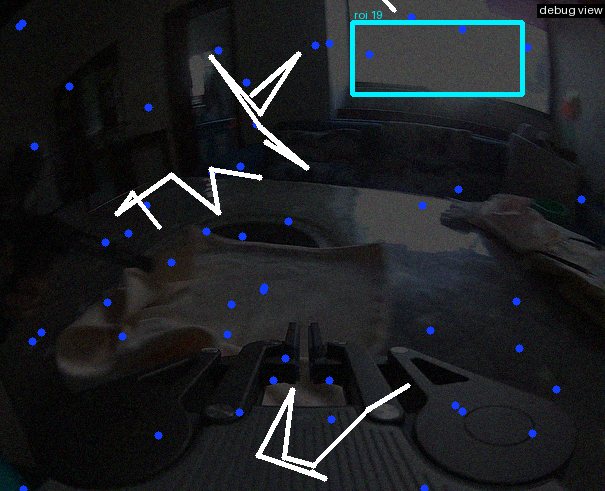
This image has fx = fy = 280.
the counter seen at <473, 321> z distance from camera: 0.8 feet
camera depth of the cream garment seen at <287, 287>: 1.0 feet
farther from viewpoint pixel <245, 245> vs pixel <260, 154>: pixel <260, 154>
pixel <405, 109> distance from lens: 6.9 feet
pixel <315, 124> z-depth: 6.1 feet
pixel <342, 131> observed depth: 5.7 feet
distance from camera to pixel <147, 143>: 8.0 feet
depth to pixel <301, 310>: 0.9 feet
